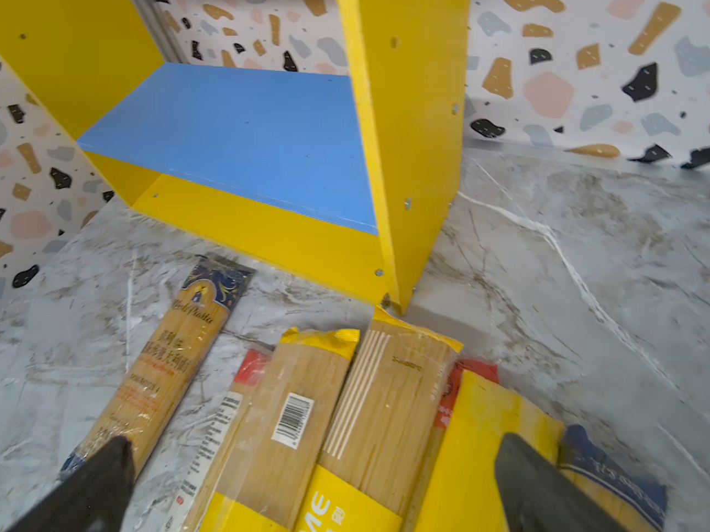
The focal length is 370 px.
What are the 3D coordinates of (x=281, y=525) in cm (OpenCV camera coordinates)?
(-5.6, 17.6, 27.8)

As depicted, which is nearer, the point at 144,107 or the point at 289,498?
the point at 289,498

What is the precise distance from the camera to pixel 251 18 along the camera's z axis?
0.593 meters

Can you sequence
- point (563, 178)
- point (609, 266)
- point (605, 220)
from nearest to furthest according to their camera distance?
point (609, 266) → point (605, 220) → point (563, 178)

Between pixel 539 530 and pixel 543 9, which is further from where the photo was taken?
pixel 543 9

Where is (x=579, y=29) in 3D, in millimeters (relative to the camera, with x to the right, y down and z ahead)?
(248, -249, 428)

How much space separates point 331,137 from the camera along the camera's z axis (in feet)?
1.277

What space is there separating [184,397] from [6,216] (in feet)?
1.558

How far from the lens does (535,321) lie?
399 millimetres

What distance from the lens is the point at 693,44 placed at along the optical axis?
0.401m

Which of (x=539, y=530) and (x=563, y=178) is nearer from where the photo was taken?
(x=539, y=530)

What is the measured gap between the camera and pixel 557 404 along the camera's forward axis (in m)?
0.357

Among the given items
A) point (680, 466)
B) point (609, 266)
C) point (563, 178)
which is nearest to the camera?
point (680, 466)

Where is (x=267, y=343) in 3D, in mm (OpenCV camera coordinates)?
(-106, 85, 435)

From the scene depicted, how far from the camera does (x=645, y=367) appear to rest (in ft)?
1.187

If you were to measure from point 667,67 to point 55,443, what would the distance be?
2.584 ft

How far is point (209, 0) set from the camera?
1.966 feet

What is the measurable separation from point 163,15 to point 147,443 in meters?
0.717

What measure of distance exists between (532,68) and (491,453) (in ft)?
1.390

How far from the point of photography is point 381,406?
32.2cm

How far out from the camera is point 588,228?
44.6 cm

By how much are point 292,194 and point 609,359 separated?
12.79 inches

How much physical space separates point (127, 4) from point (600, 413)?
0.750 metres
